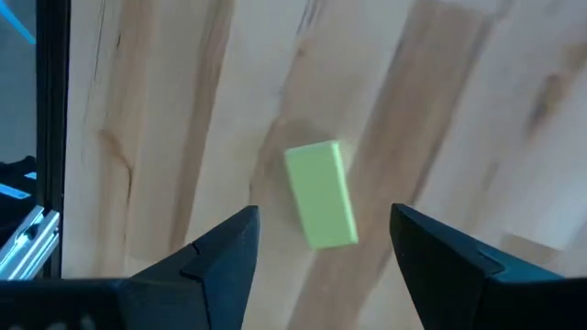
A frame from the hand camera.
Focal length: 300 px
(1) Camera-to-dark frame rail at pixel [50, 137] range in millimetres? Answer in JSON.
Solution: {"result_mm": 196}
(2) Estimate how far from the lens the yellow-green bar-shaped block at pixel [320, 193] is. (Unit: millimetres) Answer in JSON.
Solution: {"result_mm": 181}
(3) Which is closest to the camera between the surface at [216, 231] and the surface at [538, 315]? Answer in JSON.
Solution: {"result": "surface at [538, 315]"}
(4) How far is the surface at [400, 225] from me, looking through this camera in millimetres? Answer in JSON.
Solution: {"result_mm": 96}
